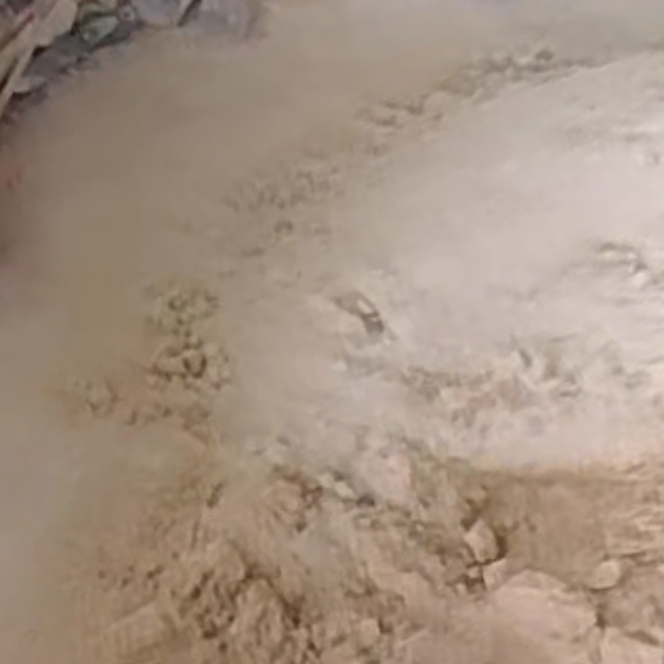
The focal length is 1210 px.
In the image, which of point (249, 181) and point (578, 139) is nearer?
point (578, 139)

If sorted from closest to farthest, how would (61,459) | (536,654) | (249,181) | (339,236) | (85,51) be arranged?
(536,654), (61,459), (339,236), (249,181), (85,51)

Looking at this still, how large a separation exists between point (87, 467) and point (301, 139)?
0.404 m

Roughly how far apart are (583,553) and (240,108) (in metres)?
0.597

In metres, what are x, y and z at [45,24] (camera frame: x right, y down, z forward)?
(-0.263, -0.282, 1.094)

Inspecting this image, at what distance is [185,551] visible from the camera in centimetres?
75.7

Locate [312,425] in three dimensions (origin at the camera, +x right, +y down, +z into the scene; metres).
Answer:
(-0.013, 0.060, 0.779)

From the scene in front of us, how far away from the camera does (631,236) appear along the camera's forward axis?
29.53 inches

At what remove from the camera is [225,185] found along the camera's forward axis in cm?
104.4

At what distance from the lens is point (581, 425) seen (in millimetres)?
751

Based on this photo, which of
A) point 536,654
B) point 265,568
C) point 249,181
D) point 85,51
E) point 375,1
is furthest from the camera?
point 375,1

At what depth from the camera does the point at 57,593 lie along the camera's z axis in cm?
74.5

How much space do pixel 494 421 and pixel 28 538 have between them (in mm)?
311

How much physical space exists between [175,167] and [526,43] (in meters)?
0.354

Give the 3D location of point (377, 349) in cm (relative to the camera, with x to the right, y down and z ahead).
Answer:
(2.9, 1.2, 80.1)

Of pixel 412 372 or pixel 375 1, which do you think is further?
pixel 375 1

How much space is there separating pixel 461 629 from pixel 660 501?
0.144 m

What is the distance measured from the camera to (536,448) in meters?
0.761

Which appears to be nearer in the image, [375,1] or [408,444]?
[408,444]

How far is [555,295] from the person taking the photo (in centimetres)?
75.7

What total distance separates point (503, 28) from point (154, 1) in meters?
0.357

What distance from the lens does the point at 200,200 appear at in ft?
3.390

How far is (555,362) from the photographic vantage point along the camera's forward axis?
73.6cm
